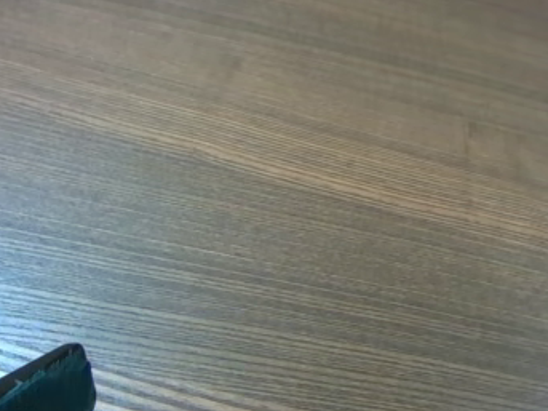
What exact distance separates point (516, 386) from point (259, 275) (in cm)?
13.3

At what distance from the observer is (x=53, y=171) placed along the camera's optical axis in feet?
0.920

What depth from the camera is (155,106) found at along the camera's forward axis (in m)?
0.321

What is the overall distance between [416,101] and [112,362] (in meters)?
0.254

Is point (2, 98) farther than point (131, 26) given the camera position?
No

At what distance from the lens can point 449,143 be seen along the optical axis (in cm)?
33.5

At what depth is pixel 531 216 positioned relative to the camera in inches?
11.87

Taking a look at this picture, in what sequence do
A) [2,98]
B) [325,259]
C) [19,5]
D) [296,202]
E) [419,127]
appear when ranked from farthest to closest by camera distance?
[19,5], [419,127], [2,98], [296,202], [325,259]

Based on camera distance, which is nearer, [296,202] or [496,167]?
[296,202]

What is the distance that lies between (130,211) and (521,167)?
0.245 m

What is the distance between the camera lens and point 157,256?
257 millimetres

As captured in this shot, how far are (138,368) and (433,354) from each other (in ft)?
0.429

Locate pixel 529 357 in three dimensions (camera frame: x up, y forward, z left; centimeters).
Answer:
(-7.5, 24.2, -12.6)

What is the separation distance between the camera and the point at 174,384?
0.220m

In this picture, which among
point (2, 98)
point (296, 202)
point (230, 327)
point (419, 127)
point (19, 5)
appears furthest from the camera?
point (19, 5)

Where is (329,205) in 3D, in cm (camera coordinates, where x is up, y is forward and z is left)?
(0.0, 28.8, -3.2)

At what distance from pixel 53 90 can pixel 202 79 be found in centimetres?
8.6

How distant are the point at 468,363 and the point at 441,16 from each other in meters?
0.321

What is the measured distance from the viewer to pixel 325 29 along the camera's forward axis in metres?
0.400

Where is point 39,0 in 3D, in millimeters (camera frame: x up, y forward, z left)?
(140, 373, 159)

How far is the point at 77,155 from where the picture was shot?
289 millimetres

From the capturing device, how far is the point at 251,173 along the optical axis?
29.6 centimetres

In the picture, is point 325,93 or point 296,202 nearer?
point 296,202
